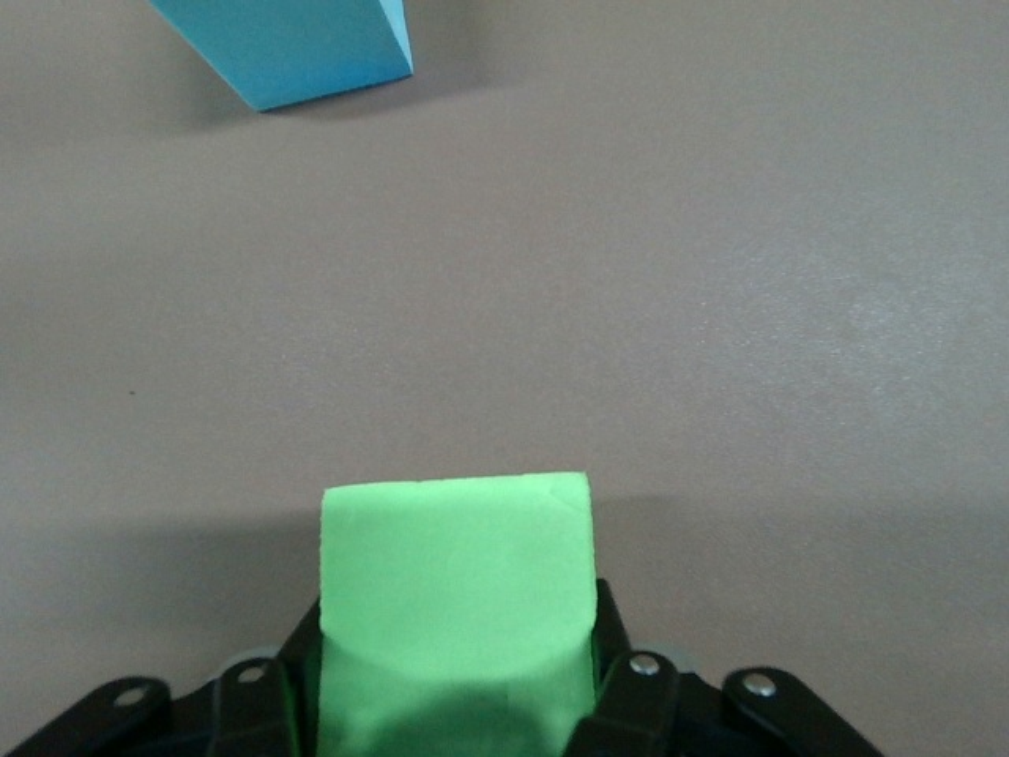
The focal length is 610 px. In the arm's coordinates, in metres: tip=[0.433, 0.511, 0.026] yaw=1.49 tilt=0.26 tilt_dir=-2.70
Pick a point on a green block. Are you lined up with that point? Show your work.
Green block: pixel (461, 582)
Where the gripper would land: (468, 603)
Gap right in the picture ≈ 0.006 m
Gap up in the picture ≈ 0.014 m
Picture right, in the arm's axes = (cos(yaw), sin(yaw)) = (cos(1.49), sin(1.49)) = (0.081, 0.997)
Picture up, in the arm's axes = (-sin(yaw), cos(yaw)) = (-0.997, 0.081)
Move = gap right × picture right + gap up × picture up = 0.006 × (0.081, 0.997) + 0.014 × (-0.997, 0.081) = (-0.013, 0.007) m
Goal = tip + move = (0.433, 0.511) + (-0.013, 0.007) = (0.420, 0.518) m
Length of the move = √((-0.013)² + 0.007²) = 0.015 m
Lined up (within 0.02 m)? 0.015 < 0.02, so yes
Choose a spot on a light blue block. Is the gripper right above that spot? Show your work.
Light blue block: pixel (281, 51)
Where the gripper would land: (468, 603)
Gap right in the picture ≈ -0.054 m
Gap up in the picture ≈ 0.160 m
Picture right, in the arm's axes = (cos(yaw), sin(yaw)) = (cos(1.49), sin(1.49)) = (0.081, 0.997)
Picture up, in the arm's axes = (-sin(yaw), cos(yaw)) = (-0.997, 0.081)
Move = gap right × picture right + gap up × picture up = -0.054 × (0.081, 0.997) + 0.160 × (-0.997, 0.081) = (-0.164, -0.041) m
Goal = tip + move = (0.433, 0.511) + (-0.164, -0.041) = (0.269, 0.470) m
Length of the move = √((-0.164)² + (-0.041)²) = 0.169 m
Lined up (within 0.02 m)? 0.169 ≥ 0.02, so no
